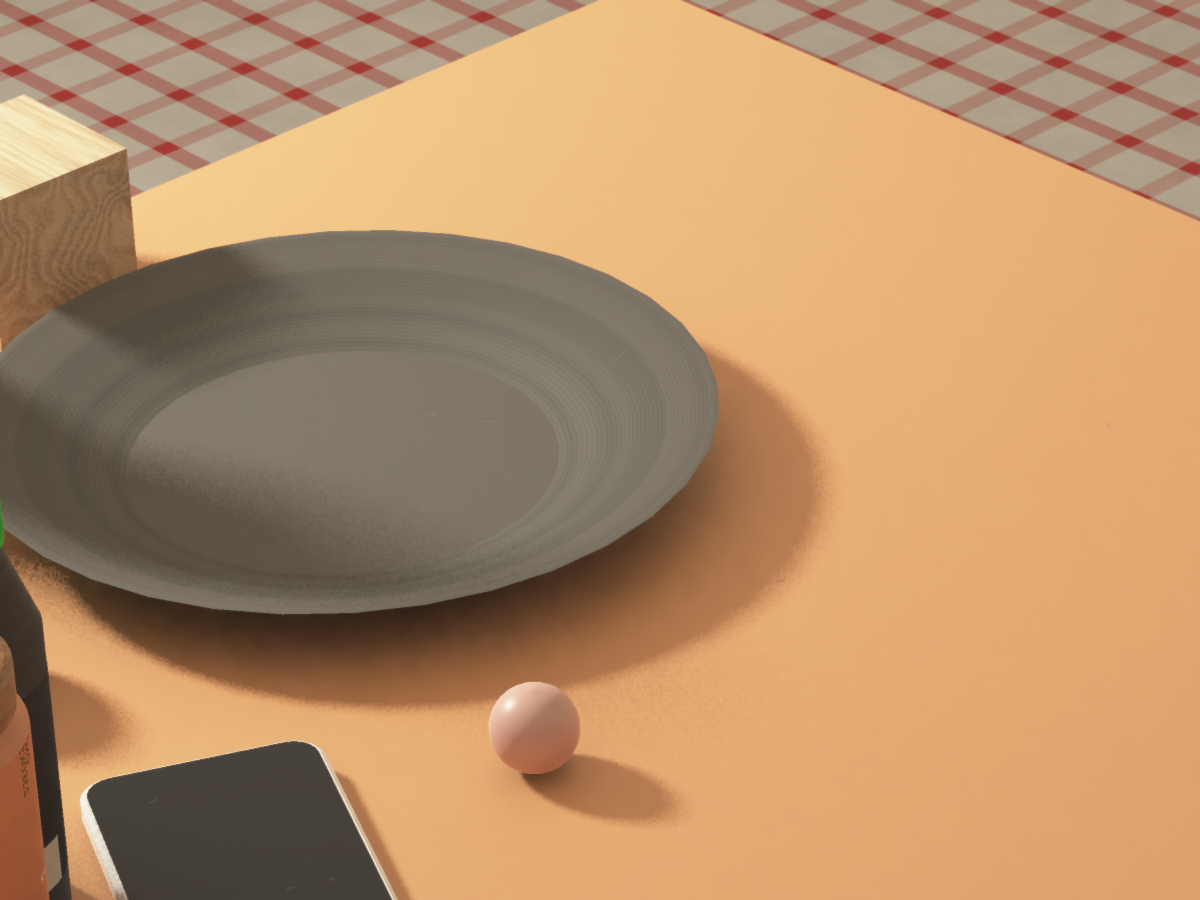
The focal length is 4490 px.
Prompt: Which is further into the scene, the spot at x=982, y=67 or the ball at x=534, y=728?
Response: The spot at x=982, y=67

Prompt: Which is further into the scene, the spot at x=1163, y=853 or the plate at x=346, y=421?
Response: The plate at x=346, y=421

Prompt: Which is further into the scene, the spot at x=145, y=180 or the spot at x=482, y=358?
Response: The spot at x=145, y=180

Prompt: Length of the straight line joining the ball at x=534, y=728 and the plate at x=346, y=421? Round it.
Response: Approx. 0.2 meters

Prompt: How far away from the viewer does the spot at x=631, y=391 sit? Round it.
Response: Approx. 1.4 meters

